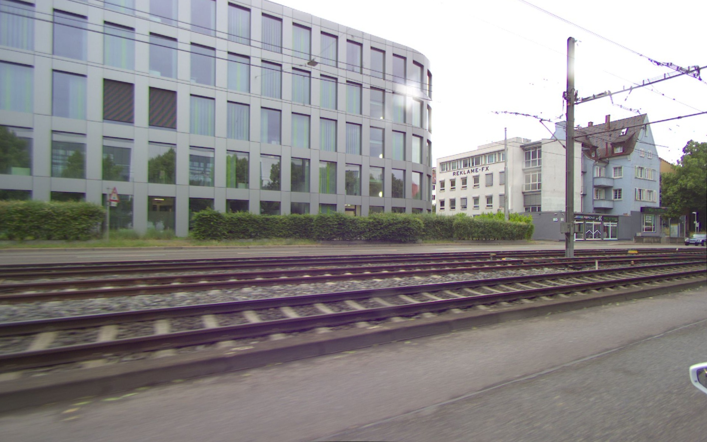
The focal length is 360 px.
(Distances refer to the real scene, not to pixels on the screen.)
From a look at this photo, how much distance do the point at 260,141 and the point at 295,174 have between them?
6.43m

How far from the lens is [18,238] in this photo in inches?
655

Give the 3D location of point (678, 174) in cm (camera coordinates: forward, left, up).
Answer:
(6659, -5923, 868)

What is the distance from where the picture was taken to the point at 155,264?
11.5m

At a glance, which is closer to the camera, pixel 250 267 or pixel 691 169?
pixel 250 267

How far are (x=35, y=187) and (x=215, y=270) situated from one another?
62.8 feet

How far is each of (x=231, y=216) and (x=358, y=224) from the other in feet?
25.9

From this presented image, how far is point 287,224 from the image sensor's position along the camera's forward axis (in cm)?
2313

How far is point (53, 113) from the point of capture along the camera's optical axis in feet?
70.8

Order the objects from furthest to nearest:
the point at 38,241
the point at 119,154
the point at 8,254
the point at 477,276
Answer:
the point at 119,154
the point at 38,241
the point at 8,254
the point at 477,276

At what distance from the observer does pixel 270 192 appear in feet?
93.1

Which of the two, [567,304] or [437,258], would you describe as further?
[437,258]

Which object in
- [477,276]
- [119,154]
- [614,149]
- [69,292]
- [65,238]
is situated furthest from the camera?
[614,149]

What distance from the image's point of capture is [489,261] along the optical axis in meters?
14.0

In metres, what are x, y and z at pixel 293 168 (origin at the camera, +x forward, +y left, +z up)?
(34.24, 5.94, 5.05)

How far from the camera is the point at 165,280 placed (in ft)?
28.1

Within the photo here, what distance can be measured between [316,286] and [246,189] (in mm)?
21186

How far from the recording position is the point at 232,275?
9271 millimetres

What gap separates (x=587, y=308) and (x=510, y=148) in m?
47.5

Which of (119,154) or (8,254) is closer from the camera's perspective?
(8,254)

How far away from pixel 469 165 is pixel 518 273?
48.6 m

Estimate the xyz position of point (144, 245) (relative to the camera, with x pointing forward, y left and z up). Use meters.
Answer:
(17.74, 10.37, -1.03)

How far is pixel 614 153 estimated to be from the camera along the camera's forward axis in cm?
5163
